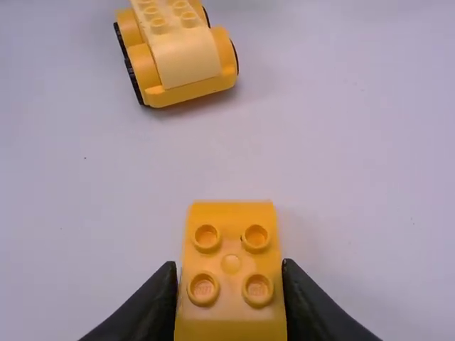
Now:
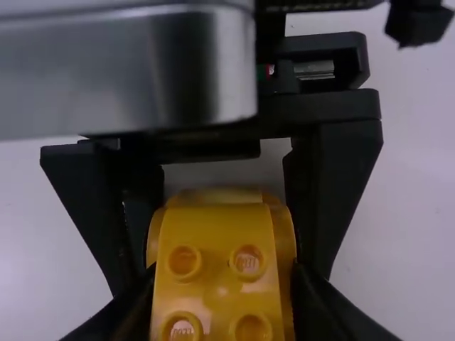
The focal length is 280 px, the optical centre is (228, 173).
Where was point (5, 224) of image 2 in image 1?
[13, 76]
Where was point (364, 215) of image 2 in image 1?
[253, 22]
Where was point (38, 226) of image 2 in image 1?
[40, 71]
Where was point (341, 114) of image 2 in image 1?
out of view
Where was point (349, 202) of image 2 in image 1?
out of view
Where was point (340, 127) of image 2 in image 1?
out of view
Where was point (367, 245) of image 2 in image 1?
[258, 30]
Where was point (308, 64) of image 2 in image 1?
out of view
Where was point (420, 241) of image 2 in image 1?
[285, 24]
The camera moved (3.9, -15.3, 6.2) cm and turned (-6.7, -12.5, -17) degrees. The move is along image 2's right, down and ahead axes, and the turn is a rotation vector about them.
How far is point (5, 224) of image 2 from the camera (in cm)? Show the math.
Same point in image 1: (13, 76)
Lens distortion: small
Corrected for the turn = (13, 76) rotated by (6.7, 12.5, 17) degrees = (126, 5)
Disparity in y = 5 - 224 = -219 px
Pixels from centre = 5 - 173 = -168 px
Depth = (focal length * move down - pixels from centre * move ahead) / disparity = (280 * (-15.3) - (-168) * 6.2) / (-219) = (-4284 - (-1041.6)) / (-219) = -3242.4 / (-219) = 14.8 cm
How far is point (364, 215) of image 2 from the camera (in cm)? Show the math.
Same point in image 1: (253, 22)
Lens distortion: small
Corrected for the turn = (253, 22) rotated by (6.7, 12.5, 17) degrees = (376, -9)
Disparity in y = -9 - 215 = -224 px
Pixels from centre = -9 - 173 = -182 px
Depth = (focal length * move down - pixels from centre * move ahead) / disparity = (280 * (-15.3) - (-182) * 6.2) / (-224) = (-4284 - (-1128.4)) / (-224) = -3155.6 / (-224) = 14.1 cm
